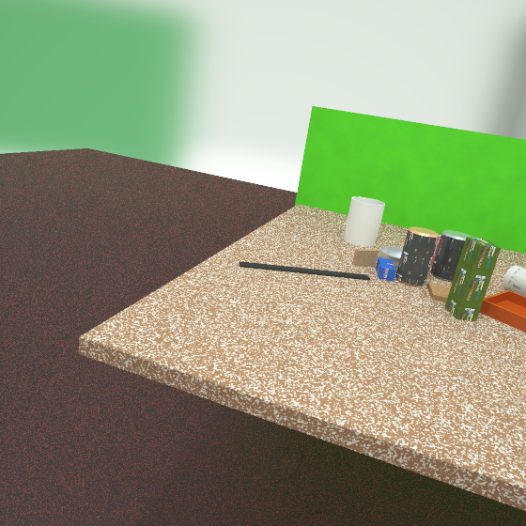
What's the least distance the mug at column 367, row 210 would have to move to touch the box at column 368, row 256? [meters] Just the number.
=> 0.154
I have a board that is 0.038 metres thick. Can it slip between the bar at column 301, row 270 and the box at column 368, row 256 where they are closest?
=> yes
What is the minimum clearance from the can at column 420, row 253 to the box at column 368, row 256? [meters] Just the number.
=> 0.067
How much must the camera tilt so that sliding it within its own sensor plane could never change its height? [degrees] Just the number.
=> 71
